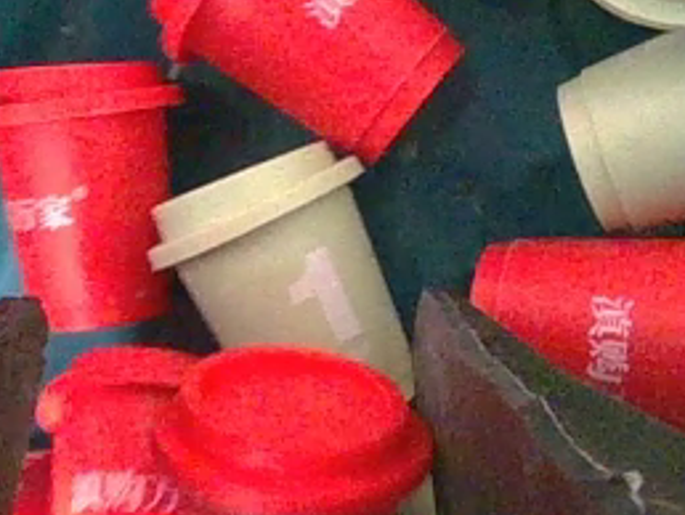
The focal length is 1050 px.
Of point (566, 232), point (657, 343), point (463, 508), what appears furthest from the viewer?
point (566, 232)

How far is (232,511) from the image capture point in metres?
0.127

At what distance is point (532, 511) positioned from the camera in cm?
9.7

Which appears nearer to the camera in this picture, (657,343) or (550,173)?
(657,343)

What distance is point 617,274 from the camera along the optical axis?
0.150 m

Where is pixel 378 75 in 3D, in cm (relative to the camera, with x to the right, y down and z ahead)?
(0.5, -2.7, 15.4)

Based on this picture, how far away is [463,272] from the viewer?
0.177m

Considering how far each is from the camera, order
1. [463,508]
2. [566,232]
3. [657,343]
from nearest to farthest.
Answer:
[463,508] → [657,343] → [566,232]

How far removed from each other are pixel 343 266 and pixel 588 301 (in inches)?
1.36

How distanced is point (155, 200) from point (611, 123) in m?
0.070

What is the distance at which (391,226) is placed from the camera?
178 mm

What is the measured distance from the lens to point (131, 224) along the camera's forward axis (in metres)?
0.163

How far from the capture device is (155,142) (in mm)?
165

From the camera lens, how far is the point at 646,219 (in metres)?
0.153

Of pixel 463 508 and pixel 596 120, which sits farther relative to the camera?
pixel 596 120

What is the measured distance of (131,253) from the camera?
164 mm

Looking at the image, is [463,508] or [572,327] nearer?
[463,508]

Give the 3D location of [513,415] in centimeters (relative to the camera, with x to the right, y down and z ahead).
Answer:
(1.6, 1.5, 10.2)

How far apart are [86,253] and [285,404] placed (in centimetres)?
4.6

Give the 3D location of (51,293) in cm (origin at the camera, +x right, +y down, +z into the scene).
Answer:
(-4.7, 0.6, 16.6)

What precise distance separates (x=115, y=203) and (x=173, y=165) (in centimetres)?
2.5

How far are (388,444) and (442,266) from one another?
50 mm
